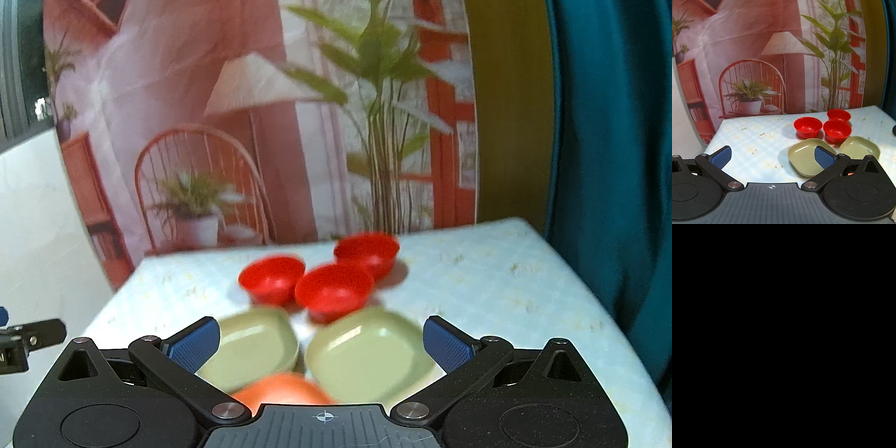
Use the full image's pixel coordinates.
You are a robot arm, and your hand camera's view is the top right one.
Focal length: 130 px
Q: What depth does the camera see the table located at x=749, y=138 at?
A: The depth is 21.6 inches.
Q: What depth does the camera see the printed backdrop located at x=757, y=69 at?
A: The depth is 26.7 inches.
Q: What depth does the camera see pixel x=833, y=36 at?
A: The depth is 22.8 inches.
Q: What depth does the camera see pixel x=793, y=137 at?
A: The depth is 21.1 inches.
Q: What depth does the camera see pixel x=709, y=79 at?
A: The depth is 27.5 inches.
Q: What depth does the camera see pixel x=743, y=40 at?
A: The depth is 23.6 inches.
